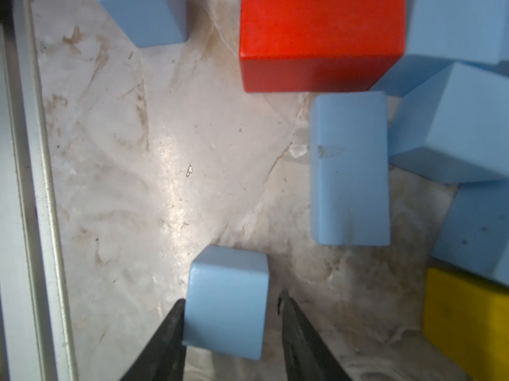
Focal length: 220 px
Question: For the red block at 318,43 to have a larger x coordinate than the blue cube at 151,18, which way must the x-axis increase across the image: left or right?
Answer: Right.

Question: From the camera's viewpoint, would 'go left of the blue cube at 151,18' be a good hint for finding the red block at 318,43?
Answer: No.

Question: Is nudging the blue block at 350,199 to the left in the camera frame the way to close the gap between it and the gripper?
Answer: Yes.

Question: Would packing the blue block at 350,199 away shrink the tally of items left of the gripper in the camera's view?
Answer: No.

